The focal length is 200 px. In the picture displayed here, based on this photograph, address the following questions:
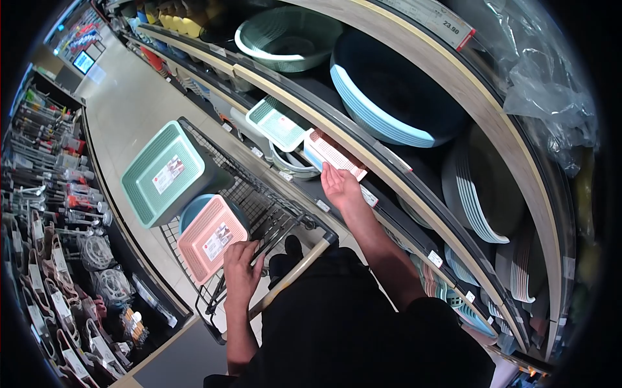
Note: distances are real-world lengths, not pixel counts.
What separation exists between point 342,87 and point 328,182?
0.835ft

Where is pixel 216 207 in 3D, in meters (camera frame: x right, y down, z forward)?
(-0.292, 0.039, 0.635)

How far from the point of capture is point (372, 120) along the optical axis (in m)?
0.30

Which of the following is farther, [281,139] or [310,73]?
[281,139]

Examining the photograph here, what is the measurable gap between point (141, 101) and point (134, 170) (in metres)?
2.00

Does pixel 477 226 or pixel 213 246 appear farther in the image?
pixel 213 246

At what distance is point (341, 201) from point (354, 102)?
217 mm

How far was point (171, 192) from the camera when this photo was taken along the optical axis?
1.801ft

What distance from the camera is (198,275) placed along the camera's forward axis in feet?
1.93

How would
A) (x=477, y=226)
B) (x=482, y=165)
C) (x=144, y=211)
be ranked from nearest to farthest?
(x=477, y=226)
(x=482, y=165)
(x=144, y=211)

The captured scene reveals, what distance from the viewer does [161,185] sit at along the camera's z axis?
0.57 meters

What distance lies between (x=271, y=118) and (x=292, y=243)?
3.000 feet

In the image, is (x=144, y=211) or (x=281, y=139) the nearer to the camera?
(x=144, y=211)

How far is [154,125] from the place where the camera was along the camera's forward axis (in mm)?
1524

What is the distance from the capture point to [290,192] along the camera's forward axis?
140.3 cm

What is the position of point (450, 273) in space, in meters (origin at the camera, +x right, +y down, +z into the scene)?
(0.665, 0.348, 0.662)

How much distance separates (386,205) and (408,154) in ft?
1.16

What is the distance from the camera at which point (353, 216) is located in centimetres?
41.4

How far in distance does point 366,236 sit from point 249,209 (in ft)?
2.42

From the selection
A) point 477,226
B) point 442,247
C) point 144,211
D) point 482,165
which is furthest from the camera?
point 442,247

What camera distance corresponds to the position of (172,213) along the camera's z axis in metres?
0.60

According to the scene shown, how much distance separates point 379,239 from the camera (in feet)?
1.25

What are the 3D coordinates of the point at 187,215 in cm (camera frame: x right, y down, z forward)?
(-42.4, 7.3, 64.1)
